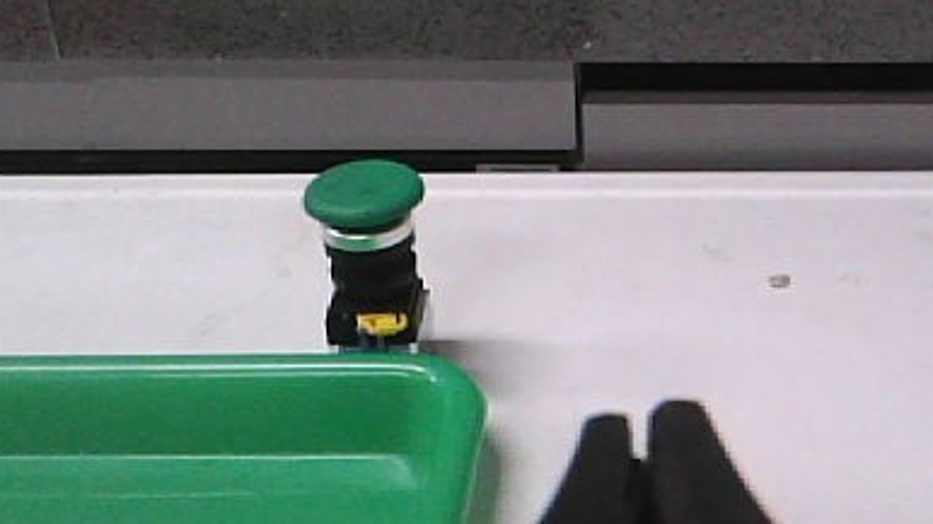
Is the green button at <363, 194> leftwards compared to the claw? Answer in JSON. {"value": true}
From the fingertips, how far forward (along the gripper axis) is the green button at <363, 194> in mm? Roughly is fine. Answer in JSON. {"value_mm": 258}
